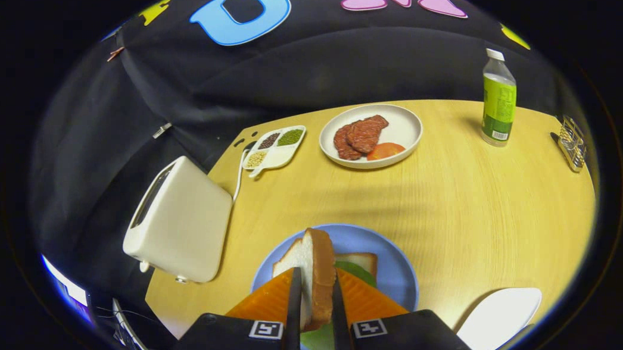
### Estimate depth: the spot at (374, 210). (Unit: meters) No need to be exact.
Approx. 0.26 meters.

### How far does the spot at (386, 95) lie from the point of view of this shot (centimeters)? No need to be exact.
Approx. 49 centimeters.

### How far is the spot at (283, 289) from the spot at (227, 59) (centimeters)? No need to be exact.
Approx. 71 centimeters.

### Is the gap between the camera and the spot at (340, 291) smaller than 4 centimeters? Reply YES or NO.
NO.

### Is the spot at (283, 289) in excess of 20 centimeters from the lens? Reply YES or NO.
NO.

